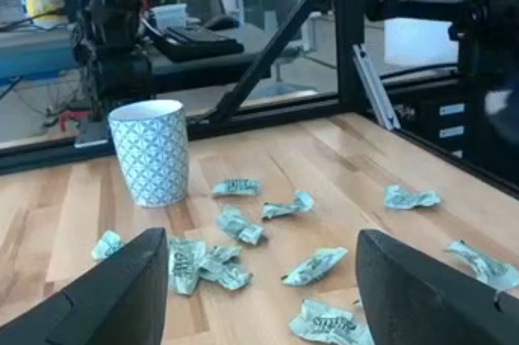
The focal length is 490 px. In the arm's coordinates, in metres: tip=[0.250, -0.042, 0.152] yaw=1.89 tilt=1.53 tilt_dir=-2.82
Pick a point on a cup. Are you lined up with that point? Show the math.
Cup: pixel (149, 132)
Going straight down, the gripper lands: below the picture
Gap right in the picture ≈ -0.093 m
Gap up in the picture ≈ 0.376 m
Picture right, in the arm's axes = (cos(yaw), sin(yaw)) = (cos(1.89), sin(1.89)) = (-0.314, 0.949)
Picture up, in the arm's axes = (-sin(yaw), cos(yaw)) = (-0.949, -0.314)
Move = gap right × picture right + gap up × picture up = -0.093 × (-0.314, 0.949) + 0.376 × (-0.949, -0.314) = (-0.328, -0.206) m
Target = tip + move = (0.250, -0.042) + (-0.328, -0.206) = (-0.078, -0.248) m
Distance to move = √((-0.328)² + (-0.206)²) = 0.387 m
Lined up (within 0.02 m)? 0.387 ≥ 0.02, so no
